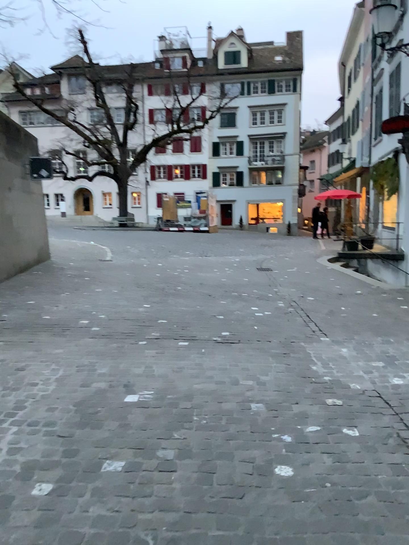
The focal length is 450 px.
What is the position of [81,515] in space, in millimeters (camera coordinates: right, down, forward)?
(-534, 1083, 1964)

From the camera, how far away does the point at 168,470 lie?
231 centimetres

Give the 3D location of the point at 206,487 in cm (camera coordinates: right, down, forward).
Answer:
(1, 107, 218)

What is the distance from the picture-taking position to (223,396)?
10.8 ft

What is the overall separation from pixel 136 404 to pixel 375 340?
2.77m

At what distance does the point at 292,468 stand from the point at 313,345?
2.33 metres

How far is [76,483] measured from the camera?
2189 mm

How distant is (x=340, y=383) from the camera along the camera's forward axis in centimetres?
358

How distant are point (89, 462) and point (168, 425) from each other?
0.58 metres

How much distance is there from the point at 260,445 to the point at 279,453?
0.43 ft

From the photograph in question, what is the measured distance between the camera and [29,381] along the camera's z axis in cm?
351

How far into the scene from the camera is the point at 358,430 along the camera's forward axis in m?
2.81

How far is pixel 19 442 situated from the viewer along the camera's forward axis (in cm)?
256

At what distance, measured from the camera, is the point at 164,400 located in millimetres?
3189

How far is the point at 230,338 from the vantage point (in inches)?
188

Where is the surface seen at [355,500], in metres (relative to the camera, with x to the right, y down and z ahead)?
(0.71, 1.09, 2.11)
